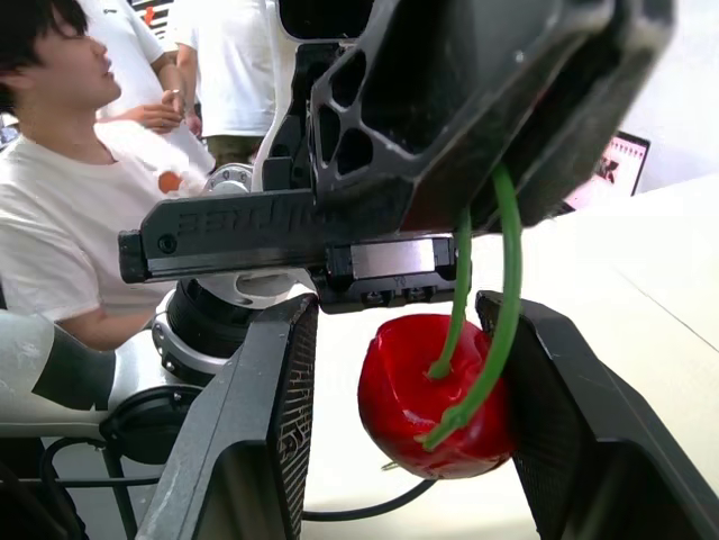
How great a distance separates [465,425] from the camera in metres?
0.076

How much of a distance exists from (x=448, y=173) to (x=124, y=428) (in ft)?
0.845

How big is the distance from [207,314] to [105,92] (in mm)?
737

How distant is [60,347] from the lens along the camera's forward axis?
0.251 m

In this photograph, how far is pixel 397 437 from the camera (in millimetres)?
76

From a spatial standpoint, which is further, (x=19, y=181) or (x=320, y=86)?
(x=19, y=181)

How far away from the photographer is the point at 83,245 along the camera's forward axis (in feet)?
2.508

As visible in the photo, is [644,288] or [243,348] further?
[644,288]

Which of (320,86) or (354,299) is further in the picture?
(354,299)

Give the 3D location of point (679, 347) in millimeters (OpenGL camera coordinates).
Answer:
(271, -64, -373)

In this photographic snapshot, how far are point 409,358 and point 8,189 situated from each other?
87.5 centimetres

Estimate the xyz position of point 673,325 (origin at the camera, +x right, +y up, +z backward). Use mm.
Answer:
(281, -48, -394)

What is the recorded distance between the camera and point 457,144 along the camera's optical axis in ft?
0.190

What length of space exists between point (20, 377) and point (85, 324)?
58.3 cm

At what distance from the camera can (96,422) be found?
0.249 meters

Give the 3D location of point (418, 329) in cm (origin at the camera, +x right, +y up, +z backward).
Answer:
(1.0, -1.0, -8.0)

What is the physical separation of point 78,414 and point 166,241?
0.213m

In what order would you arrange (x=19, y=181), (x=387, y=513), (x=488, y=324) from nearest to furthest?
(x=488, y=324) < (x=387, y=513) < (x=19, y=181)

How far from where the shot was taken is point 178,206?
95 mm

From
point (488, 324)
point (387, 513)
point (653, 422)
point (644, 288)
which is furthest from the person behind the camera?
point (644, 288)

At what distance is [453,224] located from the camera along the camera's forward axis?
0.071 meters

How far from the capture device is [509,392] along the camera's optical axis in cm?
7.5
